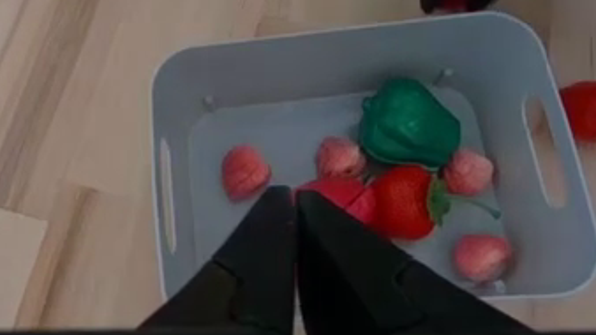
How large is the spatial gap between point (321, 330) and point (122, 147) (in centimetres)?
28.6

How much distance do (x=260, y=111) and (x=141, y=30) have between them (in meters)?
0.10

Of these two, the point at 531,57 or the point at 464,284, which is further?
the point at 464,284

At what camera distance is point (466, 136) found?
1.167ft

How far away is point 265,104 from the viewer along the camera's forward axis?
0.36m

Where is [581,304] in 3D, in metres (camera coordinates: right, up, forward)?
(0.157, -0.076, 0.342)

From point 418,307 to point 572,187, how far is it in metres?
0.25

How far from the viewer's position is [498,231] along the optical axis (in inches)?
13.70

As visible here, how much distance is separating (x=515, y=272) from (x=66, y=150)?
271 millimetres

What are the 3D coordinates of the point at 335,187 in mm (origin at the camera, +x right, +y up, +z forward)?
(19, -10, 314)

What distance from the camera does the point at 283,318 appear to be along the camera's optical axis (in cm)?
6.3

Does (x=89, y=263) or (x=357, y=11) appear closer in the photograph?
(x=89, y=263)

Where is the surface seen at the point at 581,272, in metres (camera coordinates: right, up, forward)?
(0.126, -0.046, 0.274)

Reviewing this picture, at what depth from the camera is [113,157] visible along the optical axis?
345 millimetres

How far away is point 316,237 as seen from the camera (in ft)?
0.28

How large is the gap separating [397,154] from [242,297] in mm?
264

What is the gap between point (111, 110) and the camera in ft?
1.16

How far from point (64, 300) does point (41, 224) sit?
0.05 meters

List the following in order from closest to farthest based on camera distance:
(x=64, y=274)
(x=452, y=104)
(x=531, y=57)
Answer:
(x=531, y=57) < (x=64, y=274) < (x=452, y=104)

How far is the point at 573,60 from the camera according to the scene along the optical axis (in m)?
0.38

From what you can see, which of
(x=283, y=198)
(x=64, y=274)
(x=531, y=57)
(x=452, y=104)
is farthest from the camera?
(x=452, y=104)

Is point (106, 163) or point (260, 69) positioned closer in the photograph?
point (260, 69)

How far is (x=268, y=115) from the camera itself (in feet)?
1.17
